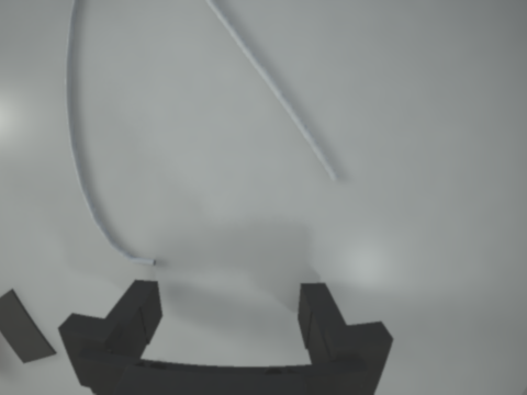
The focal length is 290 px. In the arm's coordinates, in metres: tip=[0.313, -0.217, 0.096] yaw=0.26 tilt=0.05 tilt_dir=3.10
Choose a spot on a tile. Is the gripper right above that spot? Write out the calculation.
Tile: pixel (19, 328)
Going straight down, the gripper lands at: (229, 296)
Gap right in the image ≈ -0.165 m
Gap up in the image ≈ -0.051 m
Image right, in the arm's axes = (cos(yaw), sin(yaw)) = (cos(0.26), sin(0.26)) = (0.966, 0.257)
Image up, in the arm's axes = (-sin(yaw), cos(yaw)) = (-0.257, 0.966)
Move = gap right * image right + gap up * image up = -0.165 * (0.966, 0.257) + (-0.051) * (-0.257, 0.966) = (-0.146, -0.092) m
New position = tip + move = (0.313, -0.217) + (-0.146, -0.092) = (0.167, -0.309) m
Distance to move = sqrt((-0.146)^2 + (-0.092)^2) = 0.173 m
Lined up (within 0.02 m)? 0.173 >= 0.02, so no
